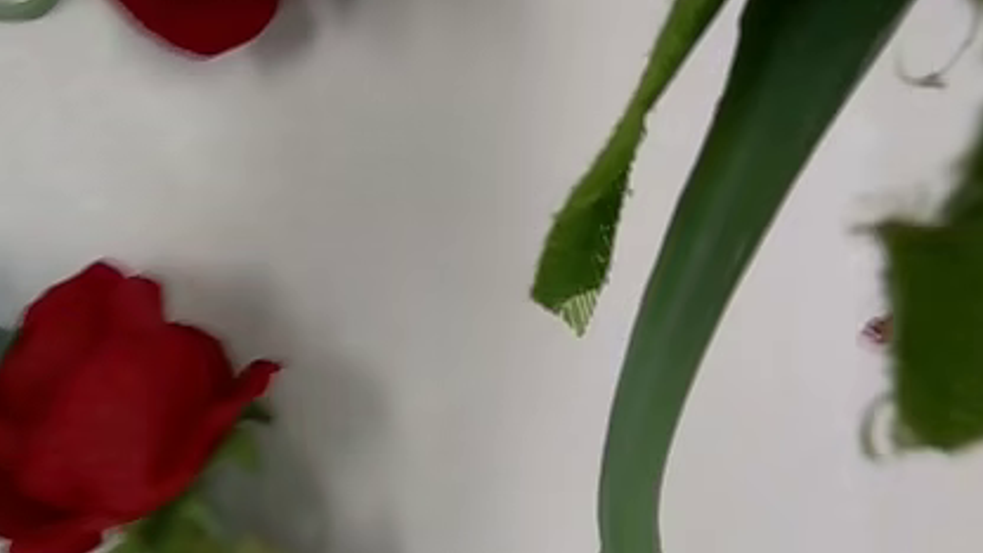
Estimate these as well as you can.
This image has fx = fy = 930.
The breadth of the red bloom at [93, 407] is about 0.06 metres.
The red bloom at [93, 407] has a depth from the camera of 0.24 metres.
